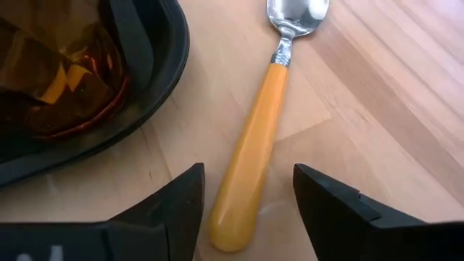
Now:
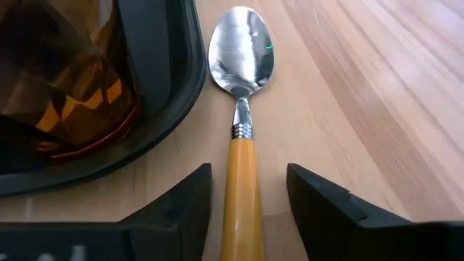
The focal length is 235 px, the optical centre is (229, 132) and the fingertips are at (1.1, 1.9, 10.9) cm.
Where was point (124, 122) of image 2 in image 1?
[120, 92]
